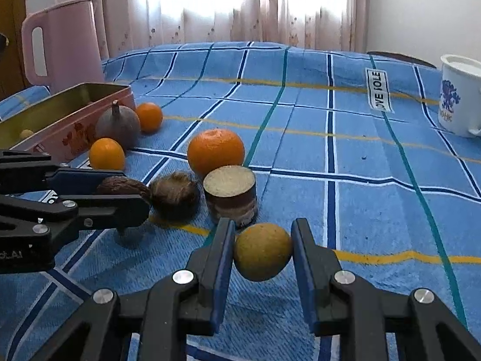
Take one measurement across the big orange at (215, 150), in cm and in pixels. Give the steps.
Physical span ≈ 4.7 cm
Edges: (188, 161), (242, 140)
Span in pixels = √((242 − 188)² + (161 − 140)²) = 58 px
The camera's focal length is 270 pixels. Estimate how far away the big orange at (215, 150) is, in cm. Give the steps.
Depth = focal length × physical span / span in pixels = 270 × 4.7 / 58 = 21.9 cm
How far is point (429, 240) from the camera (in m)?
0.15
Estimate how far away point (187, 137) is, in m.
0.28
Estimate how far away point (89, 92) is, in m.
0.38
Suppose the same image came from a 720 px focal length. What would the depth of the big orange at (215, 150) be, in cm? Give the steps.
Depth = focal length × physical span / span in pixels = 720 × 4.7 / 58 = 58.3 cm
